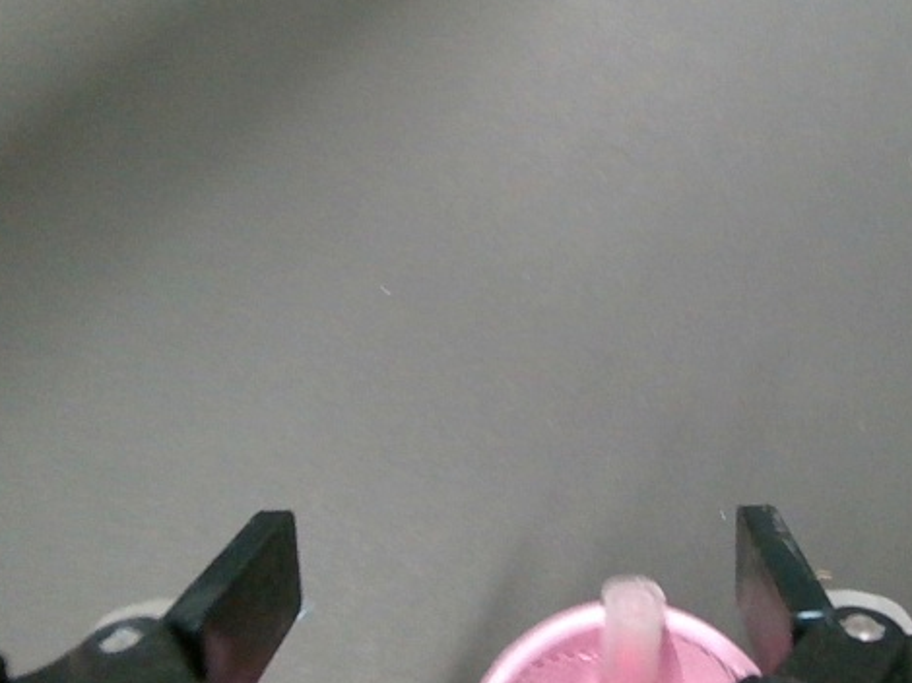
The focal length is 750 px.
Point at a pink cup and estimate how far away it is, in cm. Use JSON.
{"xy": [542, 682], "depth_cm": 26.0}
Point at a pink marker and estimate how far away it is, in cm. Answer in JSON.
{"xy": [627, 635], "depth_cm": 24.2}
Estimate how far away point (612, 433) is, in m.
0.321
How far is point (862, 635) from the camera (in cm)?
10.2
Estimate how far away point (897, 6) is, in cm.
49.3
